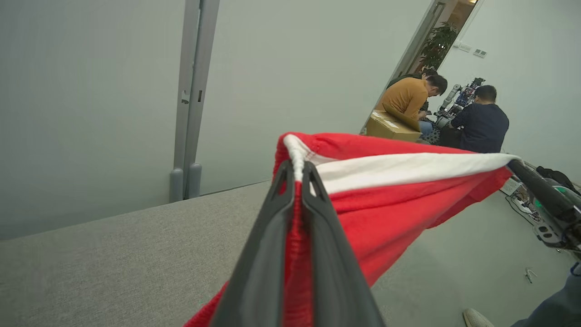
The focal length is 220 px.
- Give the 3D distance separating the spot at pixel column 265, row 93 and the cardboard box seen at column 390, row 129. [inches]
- In the real scene, the spot at pixel column 265, row 93 and the cardboard box seen at column 390, row 129 are separated by 27.0 inches, point to point.
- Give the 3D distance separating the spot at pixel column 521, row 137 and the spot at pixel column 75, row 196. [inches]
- In the real scene, the spot at pixel column 521, row 137 and the spot at pixel column 75, row 196 are separated by 113.3 inches, point to point.
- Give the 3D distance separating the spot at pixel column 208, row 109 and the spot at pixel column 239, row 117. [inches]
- In the real scene, the spot at pixel column 208, row 109 and the spot at pixel column 239, row 117 are separated by 4.2 inches, point to point.
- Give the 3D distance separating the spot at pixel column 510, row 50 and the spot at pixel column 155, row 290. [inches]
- In the real scene, the spot at pixel column 510, row 50 and the spot at pixel column 155, row 290 are separated by 114.6 inches, point to point.
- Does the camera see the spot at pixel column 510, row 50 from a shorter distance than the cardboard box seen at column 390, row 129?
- No.
